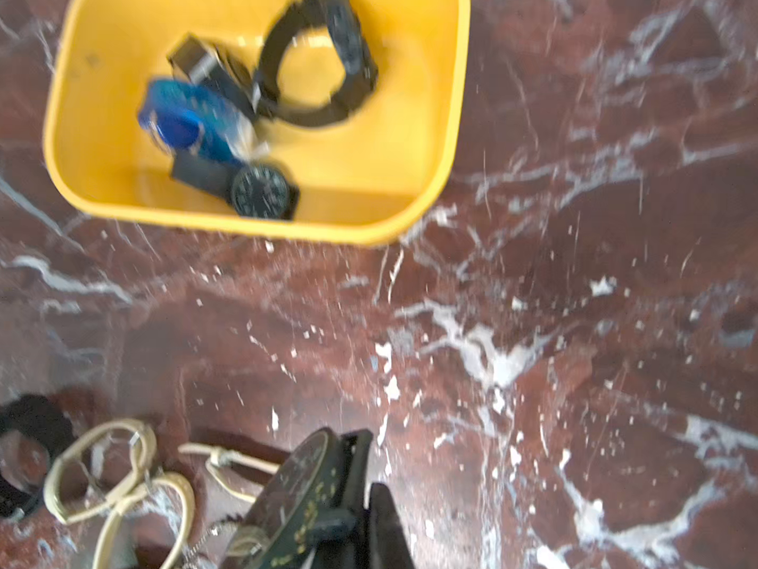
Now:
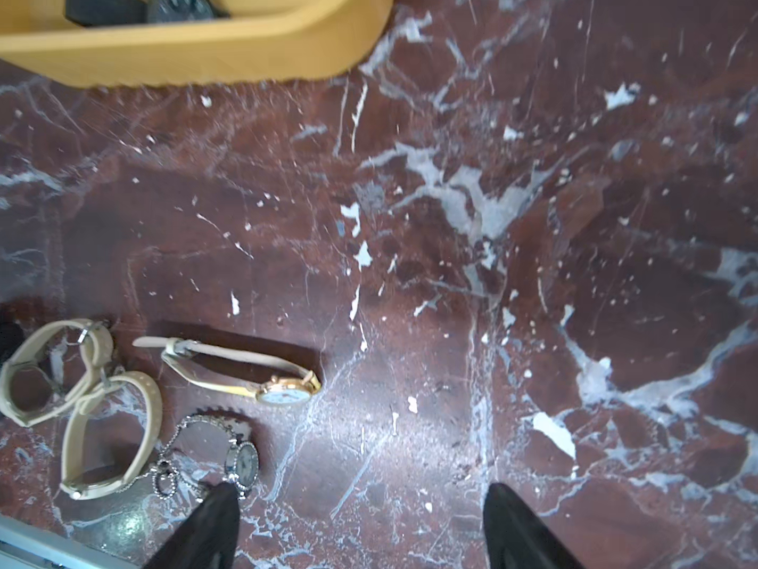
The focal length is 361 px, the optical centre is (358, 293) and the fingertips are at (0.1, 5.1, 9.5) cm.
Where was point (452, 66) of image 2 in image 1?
[472, 247]
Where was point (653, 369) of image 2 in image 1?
[638, 514]
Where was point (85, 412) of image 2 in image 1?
[123, 512]
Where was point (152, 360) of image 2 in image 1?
[190, 464]
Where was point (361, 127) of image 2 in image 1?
[396, 283]
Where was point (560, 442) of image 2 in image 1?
out of view
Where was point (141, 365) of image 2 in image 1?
[179, 467]
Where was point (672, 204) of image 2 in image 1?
[646, 375]
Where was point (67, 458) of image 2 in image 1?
[99, 559]
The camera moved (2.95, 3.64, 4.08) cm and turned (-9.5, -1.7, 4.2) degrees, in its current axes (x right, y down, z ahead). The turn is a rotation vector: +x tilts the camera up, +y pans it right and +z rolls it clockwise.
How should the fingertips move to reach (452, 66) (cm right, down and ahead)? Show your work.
In image 1: (472, 247)
Lens distortion: small, but non-square pixels can throw off triangulation
Depth ≈ 18.6 cm
Right of the camera ≈ 4.9 cm
Down from the camera ≈ -10.9 cm
Offset = (right, down, depth) − fingertips = (4.9, -10.9, 18.6) − (0.1, 5.1, 9.5) = (4.8, -16.0, 9.1) cm
Between the fingers? no
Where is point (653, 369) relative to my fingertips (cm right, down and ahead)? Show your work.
In image 1: (638, 514)
Lens distortion: small, but non-square pixels can throw off triangulation
Depth ≈ 17.8 cm
Right of the camera ≈ 14.6 cm
Down from the camera ≈ 3.5 cm
Offset = (right, down, depth) − fingertips = (14.6, 3.5, 17.8) − (0.1, 5.1, 9.5) = (14.5, -1.6, 8.3) cm
Between the fingers? no
